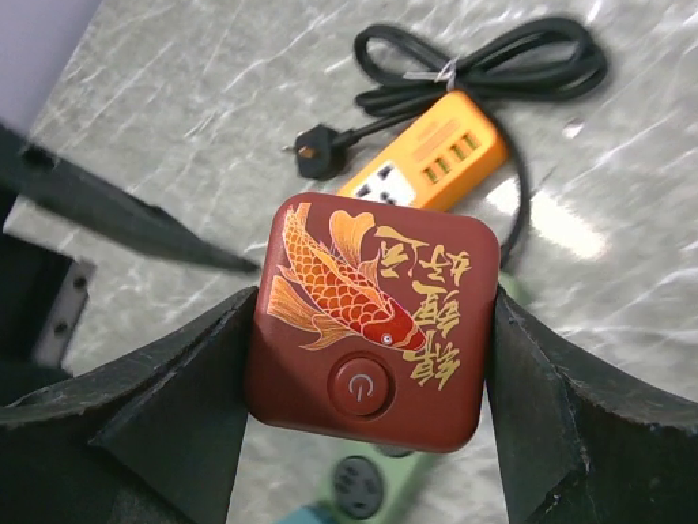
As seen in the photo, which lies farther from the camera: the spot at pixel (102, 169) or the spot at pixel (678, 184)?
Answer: spot at pixel (102, 169)
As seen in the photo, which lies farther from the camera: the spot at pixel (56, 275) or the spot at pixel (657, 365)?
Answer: spot at pixel (657, 365)
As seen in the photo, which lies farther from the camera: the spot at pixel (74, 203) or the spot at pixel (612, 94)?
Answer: spot at pixel (612, 94)
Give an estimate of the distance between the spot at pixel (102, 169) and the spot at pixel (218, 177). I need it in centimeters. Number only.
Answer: 15.2
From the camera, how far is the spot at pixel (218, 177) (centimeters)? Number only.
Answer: 45.8
